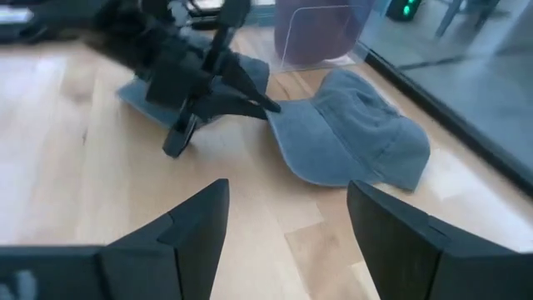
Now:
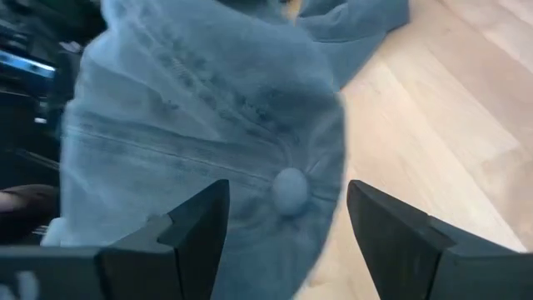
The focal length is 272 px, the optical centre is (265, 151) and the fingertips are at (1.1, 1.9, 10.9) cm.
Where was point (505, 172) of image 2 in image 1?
[311, 242]
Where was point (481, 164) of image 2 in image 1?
[295, 232]
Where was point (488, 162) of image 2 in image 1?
[300, 230]
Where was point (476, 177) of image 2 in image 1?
[291, 243]
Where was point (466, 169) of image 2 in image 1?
[284, 235]
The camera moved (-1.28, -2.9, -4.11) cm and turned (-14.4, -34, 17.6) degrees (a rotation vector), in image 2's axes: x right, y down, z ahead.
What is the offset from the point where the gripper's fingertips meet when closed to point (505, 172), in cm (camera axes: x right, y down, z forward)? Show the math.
Match in image 1: (311, 242)
Lens distortion: small, but the shift is too small to rely on once the turn is undone
Estimated depth ~ 23.5 cm
Right of the camera ~ 21.0 cm
Down from the camera ~ 1.8 cm
From the fingertips = (right, down, depth) - fingertips = (21.0, 1.8, 23.5) - (1.1, 1.9, 10.9) = (19.9, -0.1, 12.6) cm
Is that point where the fingertips would close? no
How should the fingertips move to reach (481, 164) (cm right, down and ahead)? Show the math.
Match in image 1: (295, 232)
Lens distortion: small
Without the rotation = (295, 232) rotated by (14.4, 34, -17.6) degrees = (509, 128)
Parallax in y = 128 - 164 = -36 px
Pixels from centre = 128 - 151 = -23 px
Depth = (focal length * move down - pixels from centre * move ahead) / parallax = (272 * (-2.9) - (-23) * (-4.11)) / (-36) = (-788.8 - 94.53) / (-36) = -883.33 / (-36) = 24.5 cm
Right of the camera ~ 19.7 cm
Down from the camera ~ 1.2 cm
From the fingertips = (right, down, depth) - fingertips = (19.7, 1.2, 24.5) - (1.1, 1.9, 10.9) = (18.6, -0.7, 13.6) cm
Is that point where the fingertips would close? no
